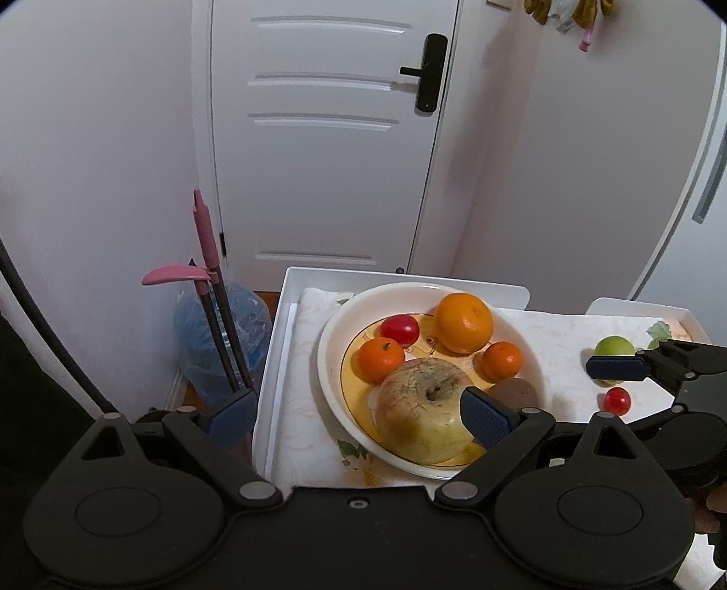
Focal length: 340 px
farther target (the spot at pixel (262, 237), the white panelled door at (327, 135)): the spot at pixel (262, 237)
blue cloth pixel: not in the image
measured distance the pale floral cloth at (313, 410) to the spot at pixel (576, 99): 32 inches
